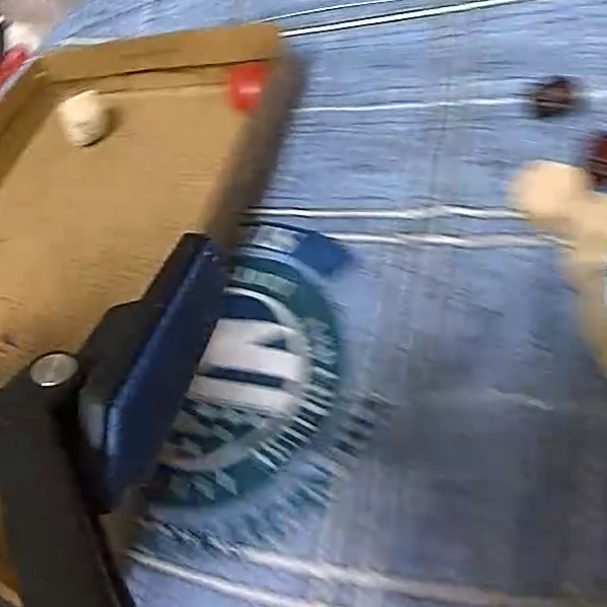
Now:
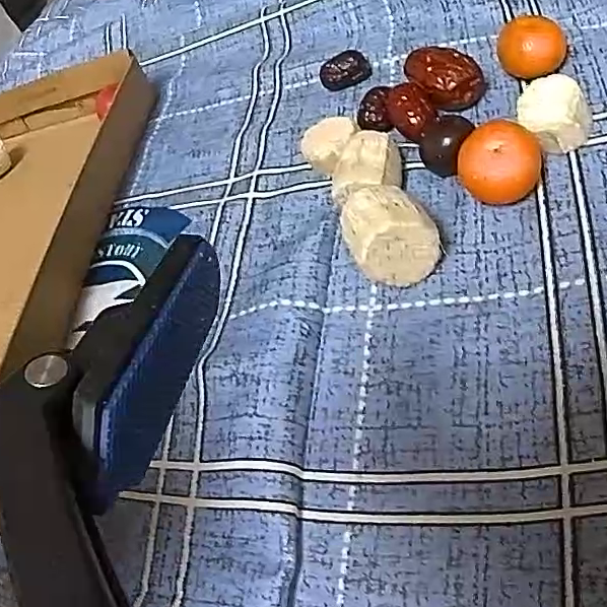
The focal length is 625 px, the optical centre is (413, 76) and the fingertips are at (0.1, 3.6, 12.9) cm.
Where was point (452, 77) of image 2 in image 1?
out of view
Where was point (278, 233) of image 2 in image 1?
[480, 297]
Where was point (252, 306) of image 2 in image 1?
[451, 389]
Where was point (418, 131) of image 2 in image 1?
out of view
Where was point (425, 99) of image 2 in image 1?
out of view
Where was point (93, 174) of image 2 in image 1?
[230, 173]
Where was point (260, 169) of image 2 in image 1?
[450, 206]
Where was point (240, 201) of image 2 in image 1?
[426, 245]
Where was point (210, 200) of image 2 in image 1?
[385, 236]
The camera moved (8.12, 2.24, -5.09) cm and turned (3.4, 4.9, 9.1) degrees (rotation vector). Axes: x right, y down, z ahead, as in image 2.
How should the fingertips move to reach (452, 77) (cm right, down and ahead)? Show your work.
Same point in image 1: out of view, so can't triangulate
Estimated depth: about 29.2 cm
Right of the camera = (x - centre x) * depth / focal length = (452 - 413) * 29.2 / 625 = 1.8 cm
Down from the camera = (y - centre y) * depth / focal length = (77 - 76) * 29.2 / 625 = 0.0 cm
From the fingertips = (right, down, depth) - fingertips = (1.8, 0.0, 29.2) - (0.1, 3.6, 12.9) = (1.7, -3.6, 16.3) cm
Between the fingers? no
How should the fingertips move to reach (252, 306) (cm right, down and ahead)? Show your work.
Same point in image 1: (451, 389)
Lens distortion: too large to triangulate
Estimated depth: about 23.9 cm
Right of the camera: about -6.6 cm
Down from the camera: about 9.4 cm
From the fingertips = (right, down, depth) - fingertips = (-6.6, 9.4, 23.9) - (0.1, 3.6, 12.9) = (-6.7, 5.8, 11.0) cm
Between the fingers? no
